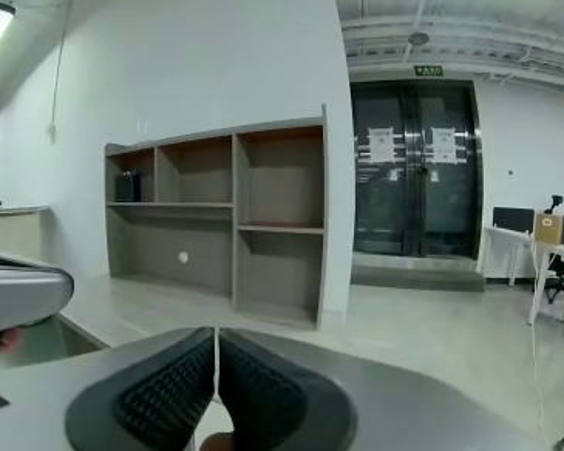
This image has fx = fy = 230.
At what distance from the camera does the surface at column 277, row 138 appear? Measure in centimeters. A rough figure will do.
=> 68 centimeters.
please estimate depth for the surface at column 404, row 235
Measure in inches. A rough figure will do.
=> 126 inches.
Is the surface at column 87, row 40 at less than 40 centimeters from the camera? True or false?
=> False.
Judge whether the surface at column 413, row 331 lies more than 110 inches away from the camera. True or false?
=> False.
